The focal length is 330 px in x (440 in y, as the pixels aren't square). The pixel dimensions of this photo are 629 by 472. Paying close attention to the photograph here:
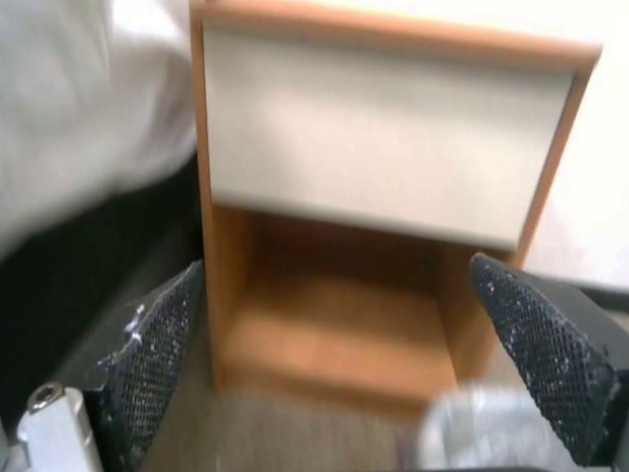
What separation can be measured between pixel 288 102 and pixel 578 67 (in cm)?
27.9

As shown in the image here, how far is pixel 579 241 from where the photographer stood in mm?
745

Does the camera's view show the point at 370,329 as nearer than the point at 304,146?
No

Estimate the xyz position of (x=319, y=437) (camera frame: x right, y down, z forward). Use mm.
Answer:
(9, 239, 522)

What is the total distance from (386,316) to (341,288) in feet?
0.320

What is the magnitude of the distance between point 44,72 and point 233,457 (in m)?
0.437

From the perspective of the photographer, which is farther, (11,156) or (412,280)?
(412,280)

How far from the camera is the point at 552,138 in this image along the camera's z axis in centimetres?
34.3

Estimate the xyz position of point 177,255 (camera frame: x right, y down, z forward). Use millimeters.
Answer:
(-240, 26, 578)

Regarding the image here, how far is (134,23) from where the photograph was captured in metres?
0.341

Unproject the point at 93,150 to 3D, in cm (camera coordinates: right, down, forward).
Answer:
(-19.6, -5.7, 29.1)

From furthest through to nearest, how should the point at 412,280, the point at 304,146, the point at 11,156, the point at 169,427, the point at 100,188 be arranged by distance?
1. the point at 412,280
2. the point at 169,427
3. the point at 304,146
4. the point at 100,188
5. the point at 11,156

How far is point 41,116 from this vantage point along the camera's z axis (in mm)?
202

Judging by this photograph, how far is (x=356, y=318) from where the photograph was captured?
61.4 centimetres

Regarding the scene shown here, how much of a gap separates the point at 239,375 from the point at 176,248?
199 millimetres

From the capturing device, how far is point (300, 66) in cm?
34.4

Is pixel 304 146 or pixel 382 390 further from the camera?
pixel 382 390

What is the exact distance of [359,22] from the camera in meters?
0.316

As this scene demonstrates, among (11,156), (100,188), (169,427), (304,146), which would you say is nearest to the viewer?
(11,156)

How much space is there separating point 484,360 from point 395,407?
148mm

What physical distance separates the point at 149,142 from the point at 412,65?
297 mm

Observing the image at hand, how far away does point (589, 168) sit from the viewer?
683 millimetres

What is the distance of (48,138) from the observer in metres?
0.223
